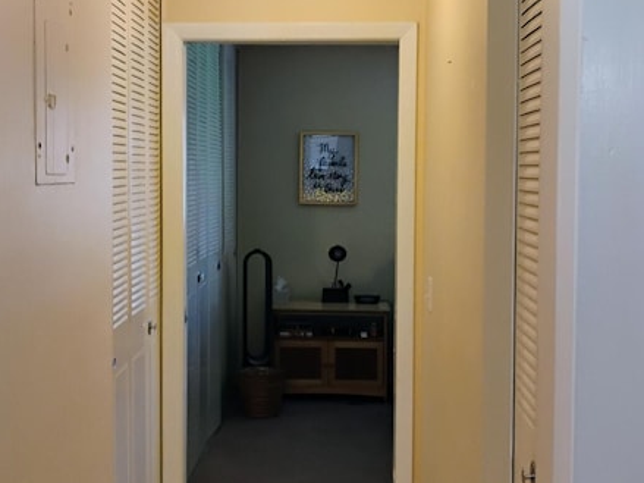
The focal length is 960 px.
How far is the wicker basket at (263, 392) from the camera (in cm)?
578.9
